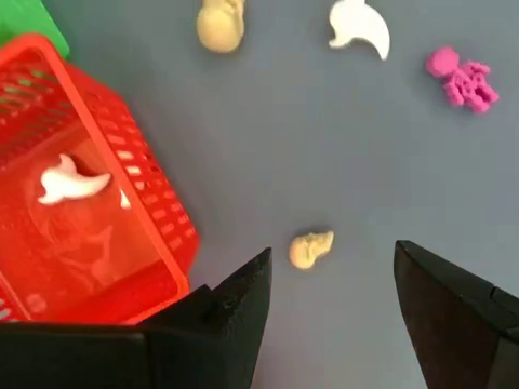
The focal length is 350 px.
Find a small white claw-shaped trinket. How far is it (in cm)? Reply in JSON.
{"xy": [358, 23], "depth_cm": 15.5}
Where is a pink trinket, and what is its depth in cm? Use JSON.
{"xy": [468, 90], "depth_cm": 15.4}
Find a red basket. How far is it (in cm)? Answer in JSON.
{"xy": [81, 260], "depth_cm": 19.9}
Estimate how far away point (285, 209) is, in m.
0.182
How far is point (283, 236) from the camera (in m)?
0.185
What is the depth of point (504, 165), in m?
0.167
